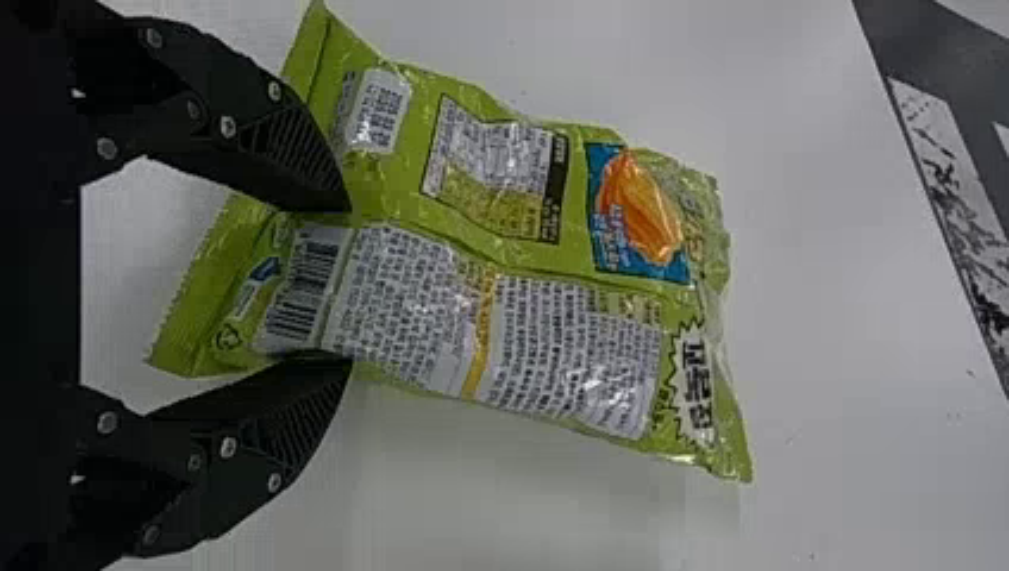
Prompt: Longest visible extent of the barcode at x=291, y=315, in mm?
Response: ~33 millimeters

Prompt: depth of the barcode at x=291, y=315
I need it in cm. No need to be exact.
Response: ~17 centimeters

